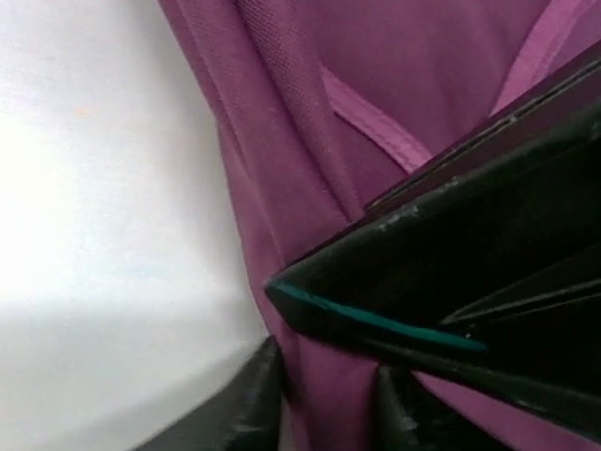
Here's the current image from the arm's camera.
Along the viewing direction, how far away is the spot at (437, 435) (mm)?
87 mm
what is distance of the thin teal strip located at (375, 320) to the camera
Give it in mm.
117 mm
What's the camera depth reading for the spot at (298, 86) (mm)?
132 mm
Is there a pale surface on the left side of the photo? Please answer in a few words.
Yes, there is.
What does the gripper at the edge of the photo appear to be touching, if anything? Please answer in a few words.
Purple fabric
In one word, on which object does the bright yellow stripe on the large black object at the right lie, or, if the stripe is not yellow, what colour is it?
Teal
